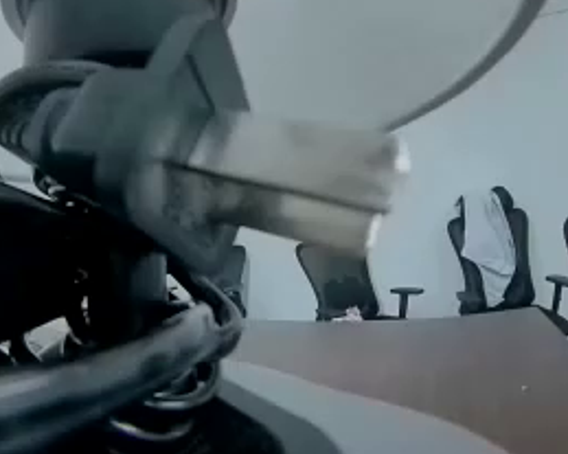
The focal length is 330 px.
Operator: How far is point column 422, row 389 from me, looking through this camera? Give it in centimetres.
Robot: 77.6
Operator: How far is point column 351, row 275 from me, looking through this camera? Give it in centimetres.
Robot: 237.2
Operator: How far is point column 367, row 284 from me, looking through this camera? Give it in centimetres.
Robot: 239.4
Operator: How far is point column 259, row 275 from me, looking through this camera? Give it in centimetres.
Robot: 279.6
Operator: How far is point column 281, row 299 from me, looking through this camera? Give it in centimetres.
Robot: 274.0
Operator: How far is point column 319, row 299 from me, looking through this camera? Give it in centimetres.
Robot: 223.1
